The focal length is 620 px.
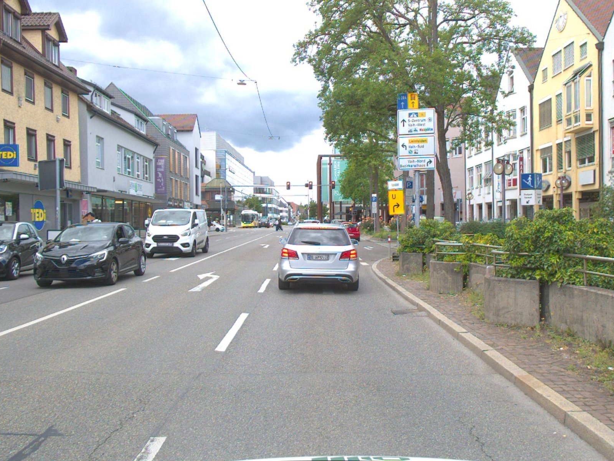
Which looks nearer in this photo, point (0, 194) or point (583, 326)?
point (583, 326)

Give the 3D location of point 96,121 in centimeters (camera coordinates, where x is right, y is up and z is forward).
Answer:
(-1344, 665, 3999)

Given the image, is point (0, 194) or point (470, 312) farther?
point (0, 194)

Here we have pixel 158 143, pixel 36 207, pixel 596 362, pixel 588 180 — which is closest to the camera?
pixel 596 362

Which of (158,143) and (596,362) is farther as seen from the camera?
(158,143)

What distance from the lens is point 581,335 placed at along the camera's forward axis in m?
7.25

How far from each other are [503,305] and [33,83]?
28993mm

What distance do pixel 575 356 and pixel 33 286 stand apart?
41.4ft

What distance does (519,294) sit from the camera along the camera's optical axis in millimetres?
8494

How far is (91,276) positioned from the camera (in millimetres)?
14495

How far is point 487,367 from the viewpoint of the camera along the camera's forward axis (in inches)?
256

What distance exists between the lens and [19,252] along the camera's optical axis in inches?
694

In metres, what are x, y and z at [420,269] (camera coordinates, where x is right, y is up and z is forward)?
(3.08, -1.03, 16.80)

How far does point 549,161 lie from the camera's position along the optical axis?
4601cm

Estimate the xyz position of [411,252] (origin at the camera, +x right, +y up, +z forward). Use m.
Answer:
(2.90, -0.59, 17.14)

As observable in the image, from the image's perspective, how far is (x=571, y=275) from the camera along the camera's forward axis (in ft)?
25.4

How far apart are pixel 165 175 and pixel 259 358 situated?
178 feet

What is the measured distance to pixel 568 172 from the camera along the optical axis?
42.6 metres

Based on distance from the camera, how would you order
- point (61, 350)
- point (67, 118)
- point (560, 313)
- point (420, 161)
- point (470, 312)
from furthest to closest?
point (67, 118)
point (420, 161)
point (470, 312)
point (560, 313)
point (61, 350)

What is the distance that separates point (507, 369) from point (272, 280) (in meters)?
10.3

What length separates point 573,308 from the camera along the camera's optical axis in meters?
7.56

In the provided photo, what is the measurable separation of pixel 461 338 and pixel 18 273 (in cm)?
1372

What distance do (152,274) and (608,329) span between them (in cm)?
1321
